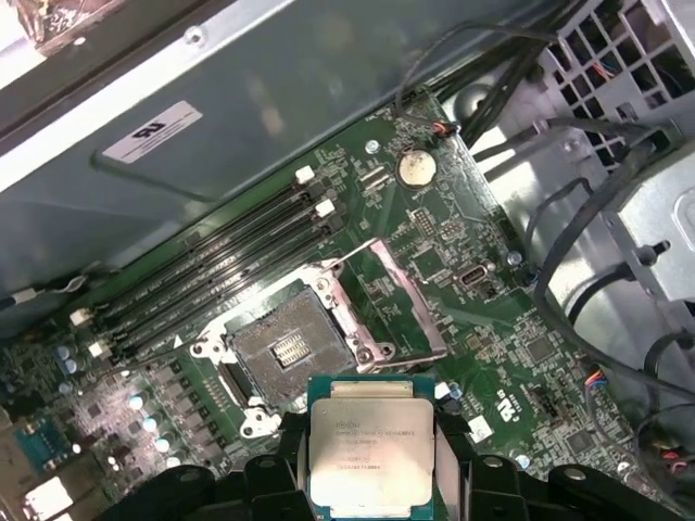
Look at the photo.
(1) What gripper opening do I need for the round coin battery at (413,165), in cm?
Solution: 2.3 centimeters.
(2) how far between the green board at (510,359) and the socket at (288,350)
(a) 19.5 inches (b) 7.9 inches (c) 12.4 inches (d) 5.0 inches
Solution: d
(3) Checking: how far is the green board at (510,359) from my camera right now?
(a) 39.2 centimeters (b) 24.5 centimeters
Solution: b
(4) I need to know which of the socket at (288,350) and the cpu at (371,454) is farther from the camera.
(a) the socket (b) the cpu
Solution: a
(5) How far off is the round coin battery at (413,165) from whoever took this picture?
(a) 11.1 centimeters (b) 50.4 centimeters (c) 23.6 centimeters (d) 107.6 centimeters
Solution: c
